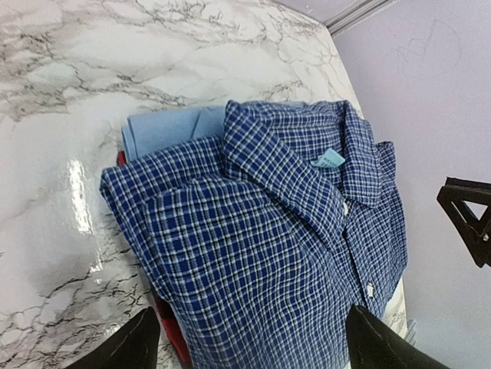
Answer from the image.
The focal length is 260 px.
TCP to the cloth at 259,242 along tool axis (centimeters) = 4.5
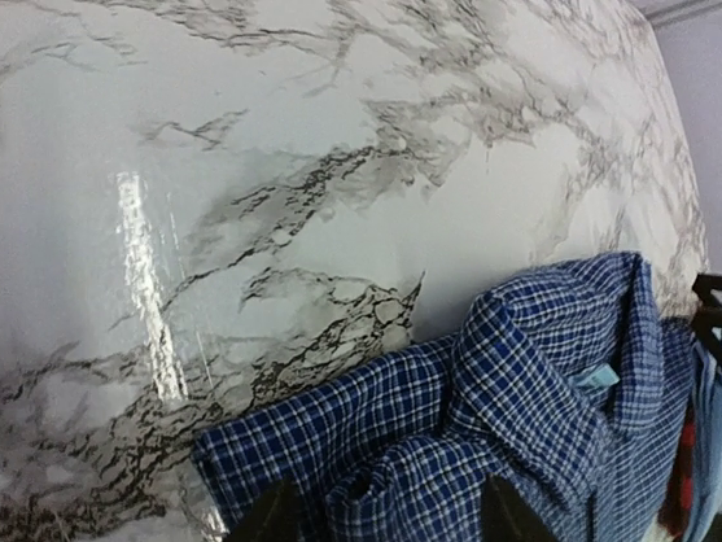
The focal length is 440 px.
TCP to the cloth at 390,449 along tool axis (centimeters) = 2.8
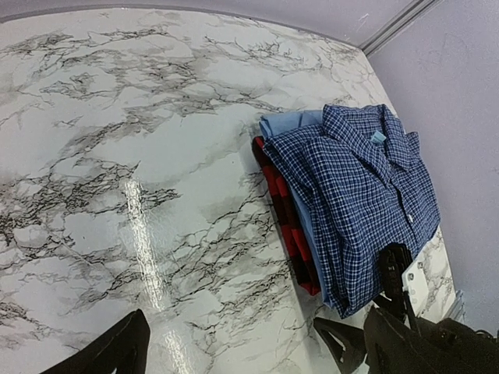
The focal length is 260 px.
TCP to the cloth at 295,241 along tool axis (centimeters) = 18.3
